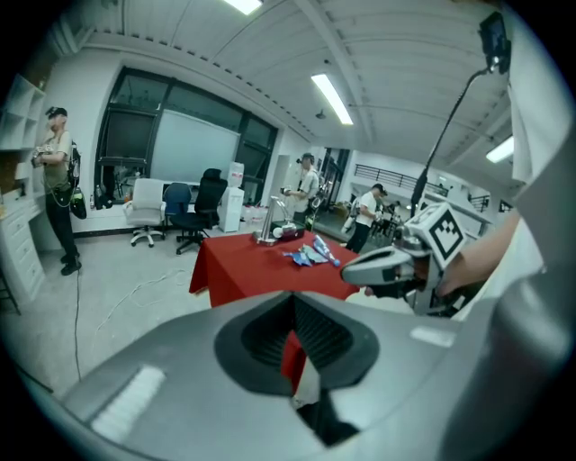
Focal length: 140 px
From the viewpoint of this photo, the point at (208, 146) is 219 centimetres away.
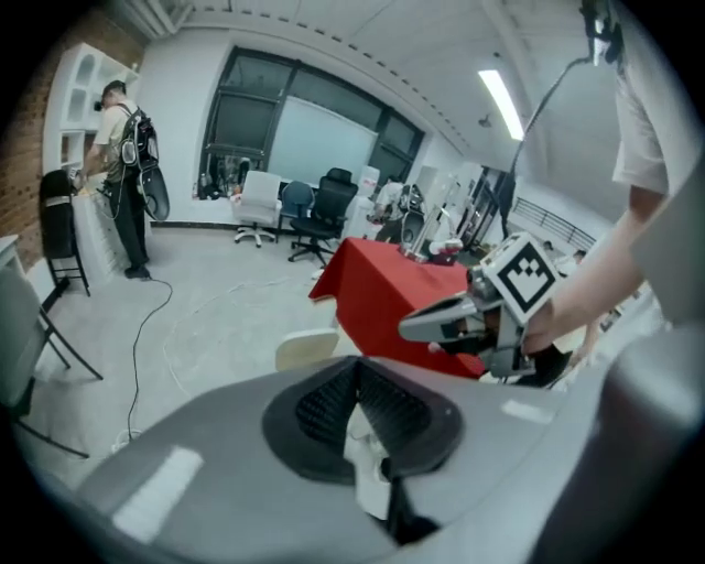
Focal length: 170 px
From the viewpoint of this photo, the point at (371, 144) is 250 centimetres away.
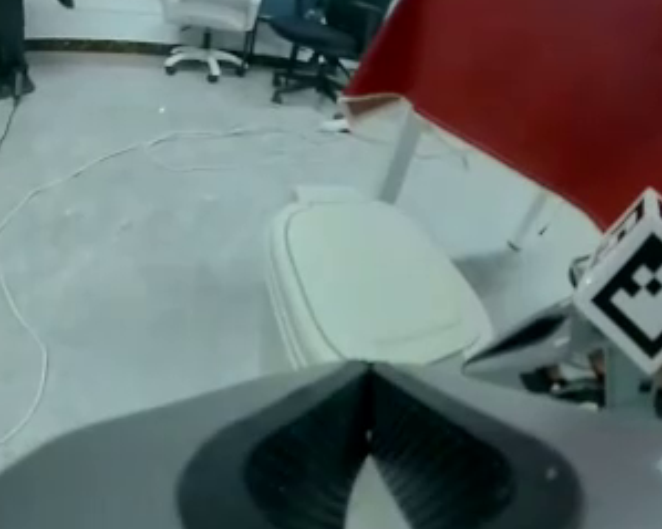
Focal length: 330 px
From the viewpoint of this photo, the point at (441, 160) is 158 centimetres away.
